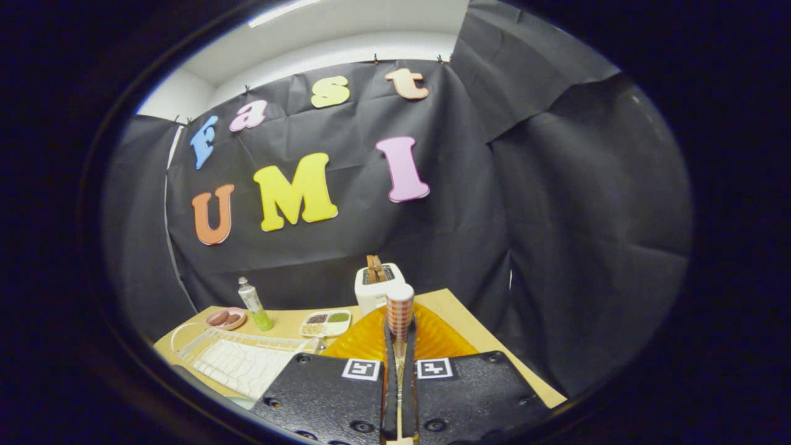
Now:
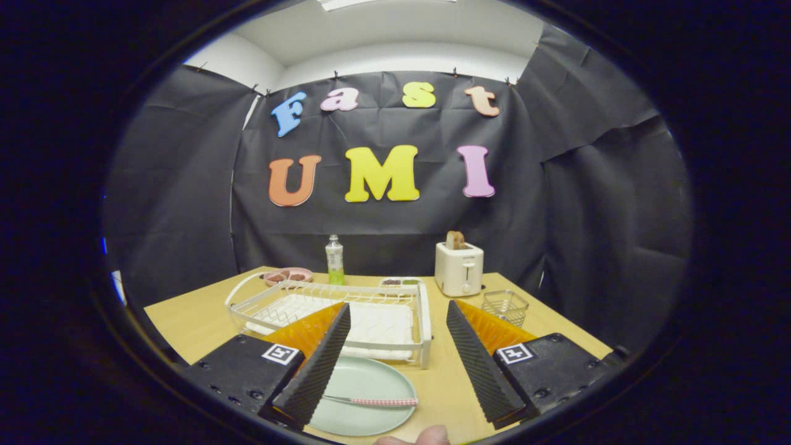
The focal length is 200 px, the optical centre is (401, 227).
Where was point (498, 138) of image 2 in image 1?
[428, 123]
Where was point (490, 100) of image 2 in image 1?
[417, 81]
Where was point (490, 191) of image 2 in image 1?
[424, 190]
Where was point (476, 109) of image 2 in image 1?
[399, 94]
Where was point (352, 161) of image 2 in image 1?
[260, 184]
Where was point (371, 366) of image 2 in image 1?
out of view
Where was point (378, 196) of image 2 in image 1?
[293, 220]
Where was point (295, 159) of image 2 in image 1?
[212, 192]
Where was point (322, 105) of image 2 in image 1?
[231, 126]
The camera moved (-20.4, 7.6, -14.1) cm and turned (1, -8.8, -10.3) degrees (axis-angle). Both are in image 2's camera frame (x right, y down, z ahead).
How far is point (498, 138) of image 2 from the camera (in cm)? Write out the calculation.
Same point in image 1: (428, 123)
Lens distortion: too large to triangulate
Depth by eye ≈ 89.8 cm
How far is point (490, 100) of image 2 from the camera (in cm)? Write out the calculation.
Same point in image 1: (417, 81)
Lens distortion: too large to triangulate
Depth by eye ≈ 91.2 cm
